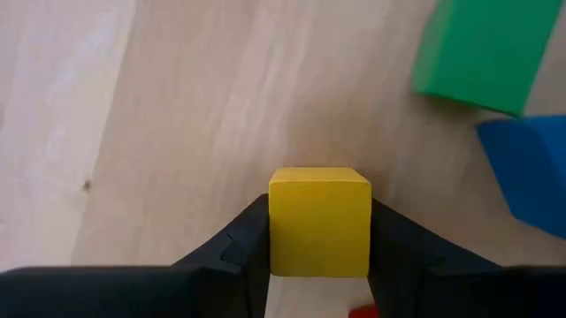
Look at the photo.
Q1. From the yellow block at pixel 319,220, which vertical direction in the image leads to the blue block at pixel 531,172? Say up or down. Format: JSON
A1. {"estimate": "up"}

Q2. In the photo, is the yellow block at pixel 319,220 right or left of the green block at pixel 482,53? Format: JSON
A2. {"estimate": "left"}

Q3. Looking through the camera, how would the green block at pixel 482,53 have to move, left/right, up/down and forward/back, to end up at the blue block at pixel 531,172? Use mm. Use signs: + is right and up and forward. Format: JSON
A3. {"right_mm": 18, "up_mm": -34, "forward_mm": 4}

